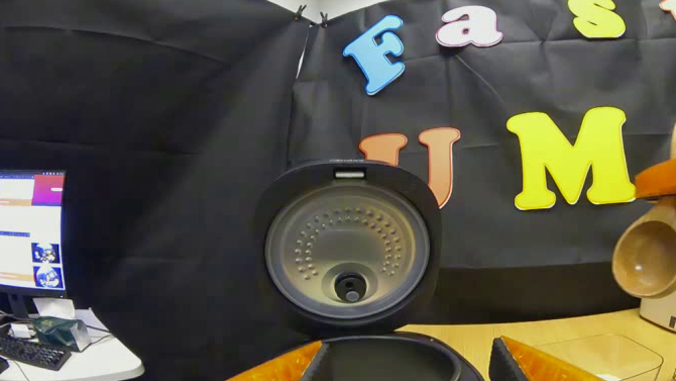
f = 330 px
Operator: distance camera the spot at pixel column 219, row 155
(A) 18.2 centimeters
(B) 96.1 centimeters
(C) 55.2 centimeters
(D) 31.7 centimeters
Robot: B
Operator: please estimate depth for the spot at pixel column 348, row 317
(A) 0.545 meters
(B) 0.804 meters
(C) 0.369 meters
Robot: C
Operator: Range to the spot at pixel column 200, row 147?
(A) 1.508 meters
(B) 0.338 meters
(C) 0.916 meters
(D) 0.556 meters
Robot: C
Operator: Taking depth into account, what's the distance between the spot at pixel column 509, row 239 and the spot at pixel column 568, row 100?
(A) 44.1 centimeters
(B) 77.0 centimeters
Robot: A
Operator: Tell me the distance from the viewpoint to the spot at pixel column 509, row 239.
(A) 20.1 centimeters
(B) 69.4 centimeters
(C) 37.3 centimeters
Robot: B
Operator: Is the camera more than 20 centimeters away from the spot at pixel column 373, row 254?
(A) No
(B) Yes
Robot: B
